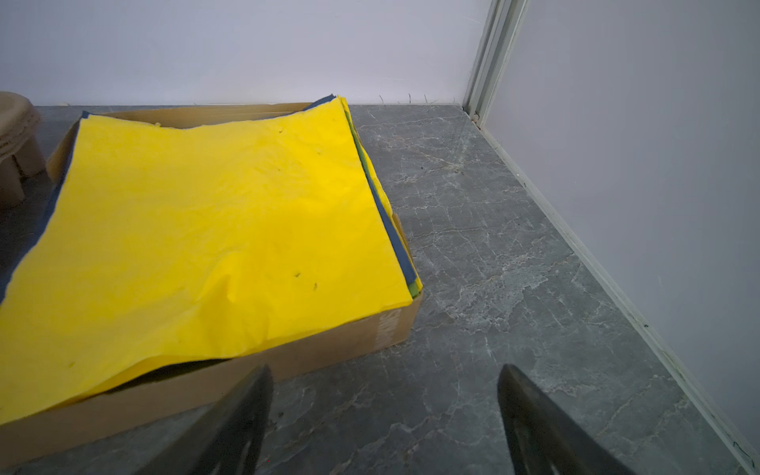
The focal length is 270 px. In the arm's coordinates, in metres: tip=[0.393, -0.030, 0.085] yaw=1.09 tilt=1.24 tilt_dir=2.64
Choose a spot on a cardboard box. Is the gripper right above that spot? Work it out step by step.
Cardboard box: pixel (159, 394)
Going straight down, the gripper lands at: (374, 427)
Offset right in the picture ≈ -0.097 m
Offset up in the picture ≈ 0.002 m
Picture right, in the arm's axes = (cos(yaw), sin(yaw)) = (cos(1.09), sin(1.09)) = (0.462, 0.887)
Picture up, in the arm's axes = (-sin(yaw), cos(yaw)) = (-0.887, 0.462)
Move = offset right × picture right + offset up × picture up = -0.097 × (0.462, 0.887) + 0.002 × (-0.887, 0.462) = (-0.047, -0.085) m
Target = tip + move = (0.393, -0.030) + (-0.047, -0.085) = (0.346, -0.115) m
Length of the move = √((-0.047)² + (-0.085)²) = 0.097 m
Lined up (within 0.02 m)? 0.097 ≥ 0.02, so no
